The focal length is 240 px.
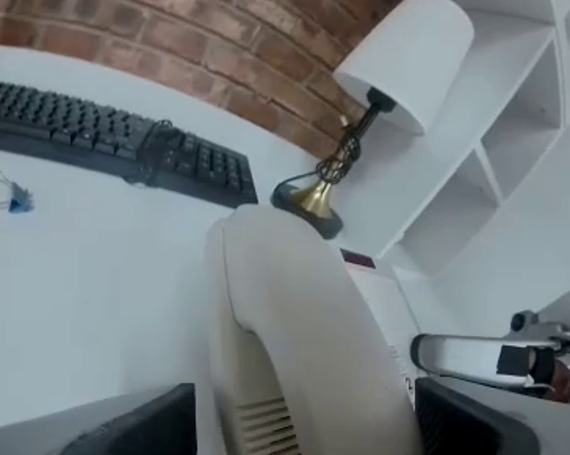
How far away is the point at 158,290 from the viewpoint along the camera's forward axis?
0.160 m

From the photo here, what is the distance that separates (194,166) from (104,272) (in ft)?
0.563

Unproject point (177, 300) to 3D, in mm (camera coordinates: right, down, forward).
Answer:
(-80, 52, 162)

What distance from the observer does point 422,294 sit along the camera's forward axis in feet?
1.472

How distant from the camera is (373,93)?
0.320 metres

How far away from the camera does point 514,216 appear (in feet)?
1.763

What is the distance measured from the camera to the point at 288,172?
1.448ft

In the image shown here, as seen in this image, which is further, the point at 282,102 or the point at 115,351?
the point at 282,102

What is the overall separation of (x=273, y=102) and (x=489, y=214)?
53.8 cm

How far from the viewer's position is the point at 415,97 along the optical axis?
26.2 cm

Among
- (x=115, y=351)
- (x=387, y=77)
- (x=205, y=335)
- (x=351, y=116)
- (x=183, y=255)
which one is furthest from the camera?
(x=351, y=116)

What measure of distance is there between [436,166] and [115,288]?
15.95 inches

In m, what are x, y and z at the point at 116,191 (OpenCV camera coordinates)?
(-0.168, -0.041, 0.217)

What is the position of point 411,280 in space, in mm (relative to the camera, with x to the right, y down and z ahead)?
(273, 109, 464)

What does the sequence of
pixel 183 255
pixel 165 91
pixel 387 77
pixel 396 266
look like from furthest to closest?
1. pixel 396 266
2. pixel 165 91
3. pixel 387 77
4. pixel 183 255

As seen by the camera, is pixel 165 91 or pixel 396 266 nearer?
pixel 165 91

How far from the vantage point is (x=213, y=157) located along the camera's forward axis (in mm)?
319

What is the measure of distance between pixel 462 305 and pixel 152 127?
88.9 cm

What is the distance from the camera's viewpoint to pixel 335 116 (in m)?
0.531

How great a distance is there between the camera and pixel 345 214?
451 mm

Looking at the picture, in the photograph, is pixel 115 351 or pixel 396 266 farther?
pixel 396 266

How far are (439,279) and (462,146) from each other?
14.28 inches

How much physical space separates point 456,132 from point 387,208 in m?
0.160
